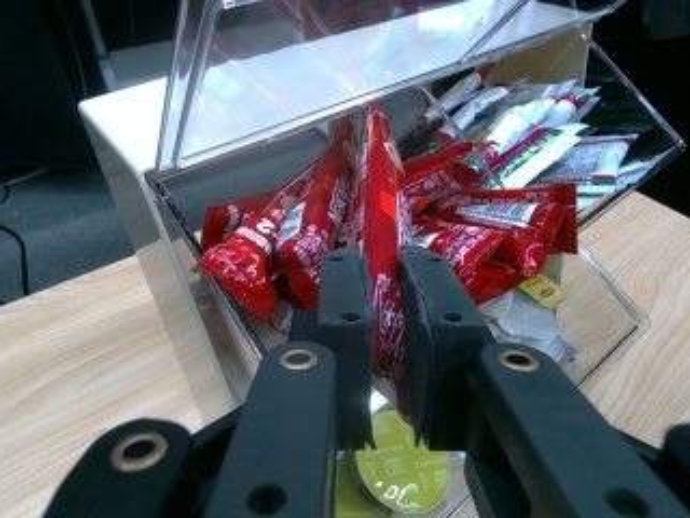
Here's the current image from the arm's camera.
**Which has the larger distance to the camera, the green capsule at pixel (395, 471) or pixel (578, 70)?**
pixel (578, 70)

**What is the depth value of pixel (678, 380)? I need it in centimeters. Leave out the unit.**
38.4

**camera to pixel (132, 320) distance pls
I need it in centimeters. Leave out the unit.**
41.2

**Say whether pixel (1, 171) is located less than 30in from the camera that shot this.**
no

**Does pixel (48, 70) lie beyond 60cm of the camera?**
yes

